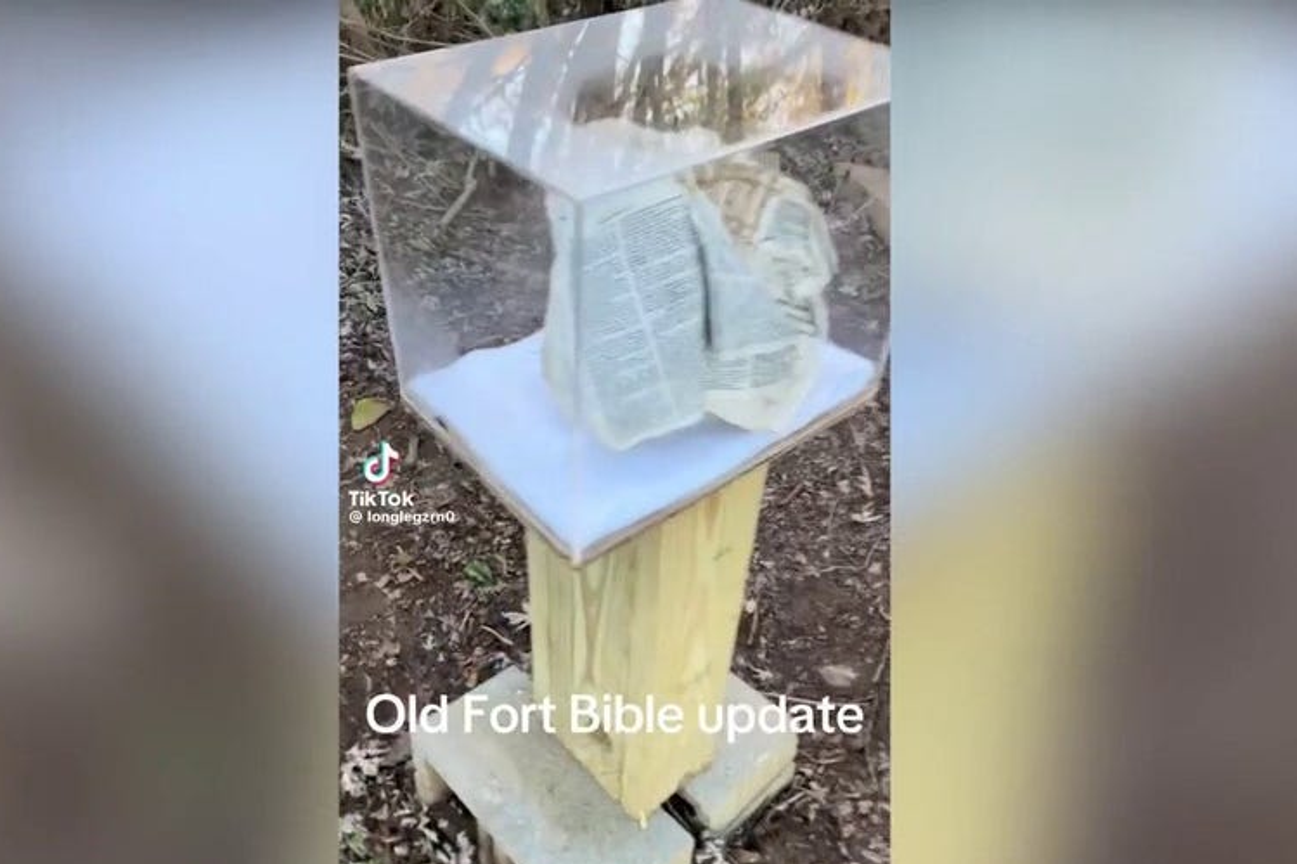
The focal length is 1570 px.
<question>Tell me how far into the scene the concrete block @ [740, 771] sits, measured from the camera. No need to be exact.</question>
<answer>1.5 metres.</answer>
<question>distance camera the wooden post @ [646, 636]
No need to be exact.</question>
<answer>1.4 metres.</answer>
